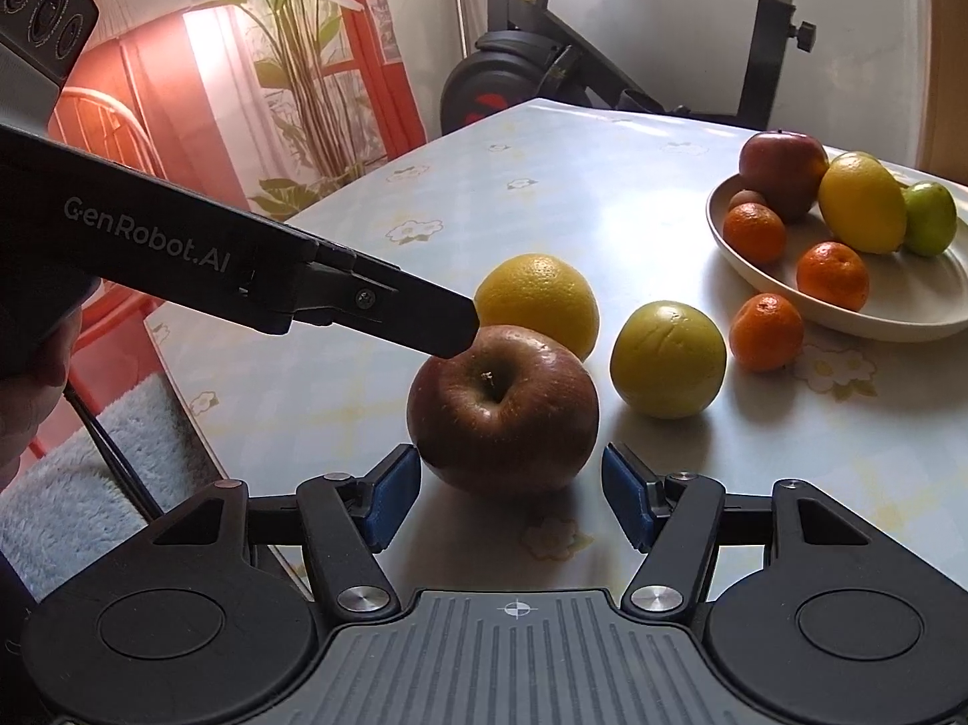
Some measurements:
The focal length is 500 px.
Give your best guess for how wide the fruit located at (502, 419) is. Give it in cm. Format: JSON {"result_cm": 5.5}
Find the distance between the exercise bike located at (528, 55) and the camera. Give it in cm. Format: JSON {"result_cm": 94.2}
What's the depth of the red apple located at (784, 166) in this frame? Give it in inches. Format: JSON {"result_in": 10.3}
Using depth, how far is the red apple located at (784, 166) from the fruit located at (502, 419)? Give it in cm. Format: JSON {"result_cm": 24.9}
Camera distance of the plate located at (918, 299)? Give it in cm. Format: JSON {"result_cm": 21.2}
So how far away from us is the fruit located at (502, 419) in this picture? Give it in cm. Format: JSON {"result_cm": 13.0}
